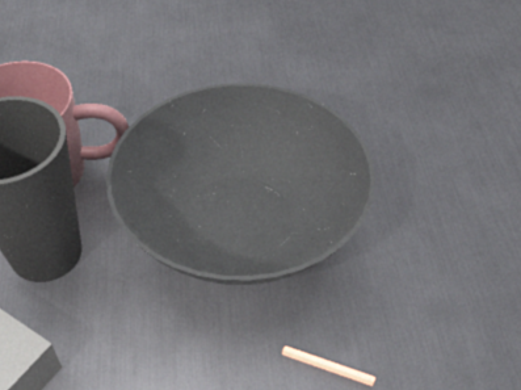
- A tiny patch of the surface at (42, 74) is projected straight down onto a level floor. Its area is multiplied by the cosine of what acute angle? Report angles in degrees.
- About 89 degrees
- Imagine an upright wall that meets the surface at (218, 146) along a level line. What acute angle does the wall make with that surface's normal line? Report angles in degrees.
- About 42 degrees
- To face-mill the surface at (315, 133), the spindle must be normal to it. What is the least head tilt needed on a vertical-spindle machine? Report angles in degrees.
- About 58 degrees
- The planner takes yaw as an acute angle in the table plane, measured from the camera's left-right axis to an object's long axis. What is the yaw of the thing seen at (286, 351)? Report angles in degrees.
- About 20 degrees
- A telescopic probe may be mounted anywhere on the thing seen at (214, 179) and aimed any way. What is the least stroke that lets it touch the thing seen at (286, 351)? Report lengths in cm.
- About 4 cm
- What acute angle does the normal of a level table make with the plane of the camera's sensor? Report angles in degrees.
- About 48 degrees
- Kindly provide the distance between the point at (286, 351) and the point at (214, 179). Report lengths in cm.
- About 15 cm
